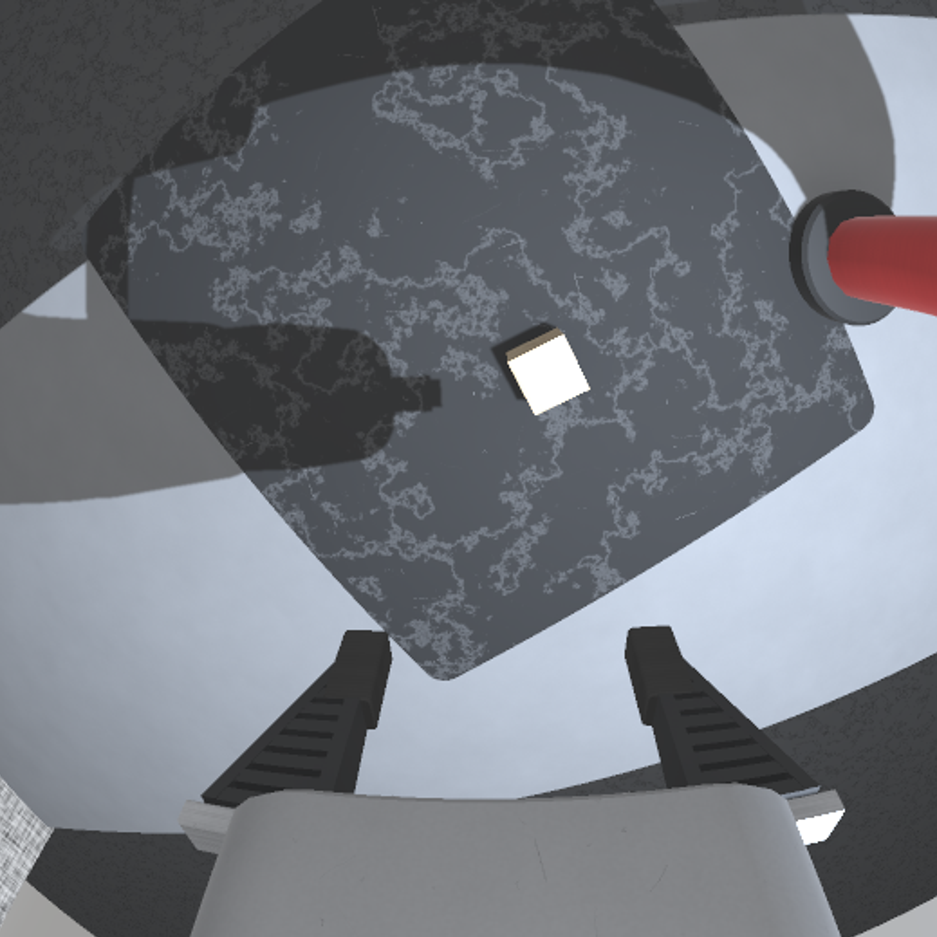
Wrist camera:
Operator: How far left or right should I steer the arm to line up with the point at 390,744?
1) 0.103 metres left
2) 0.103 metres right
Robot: 1
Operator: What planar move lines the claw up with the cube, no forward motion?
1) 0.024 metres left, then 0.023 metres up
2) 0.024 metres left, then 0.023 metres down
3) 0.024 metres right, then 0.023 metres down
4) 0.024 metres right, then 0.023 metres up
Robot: 4
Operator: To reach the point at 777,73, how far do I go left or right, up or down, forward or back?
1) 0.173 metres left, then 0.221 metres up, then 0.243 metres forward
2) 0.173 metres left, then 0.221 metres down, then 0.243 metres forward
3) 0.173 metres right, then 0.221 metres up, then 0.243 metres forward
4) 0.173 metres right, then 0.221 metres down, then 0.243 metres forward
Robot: 3
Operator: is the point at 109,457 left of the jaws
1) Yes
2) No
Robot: 1
